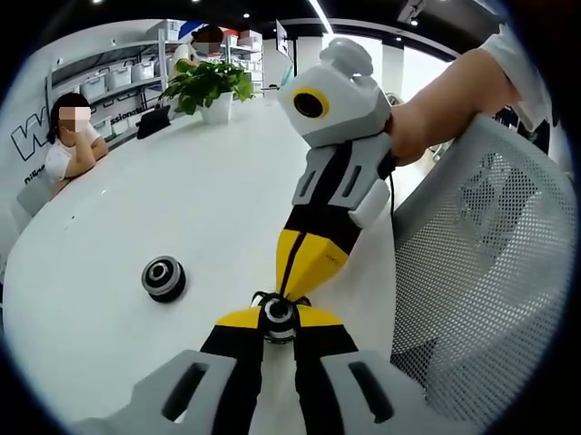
> Work out whether the spot at [329, 127] or the spot at [230, 202] is the more distant one.
spot at [230, 202]
> Work out whether the spot at [131, 214] or the small metal wheel seen at [279, 319] is the more distant one.
spot at [131, 214]
> Work out whether the spot at [147, 104] or the spot at [370, 200] is the more distant one.
spot at [147, 104]
> Work out whether the spot at [405, 272] or the spot at [389, 164] is the more distant one.
spot at [405, 272]
> How much is the distance from the small metal wheel seen at [279, 319] to the spot at [405, 272]? Give it in inches.
5.7
> Please compute the straight-line distance between the spot at [329, 127] and the spot at [147, 104]. Give it in inches.
116.4
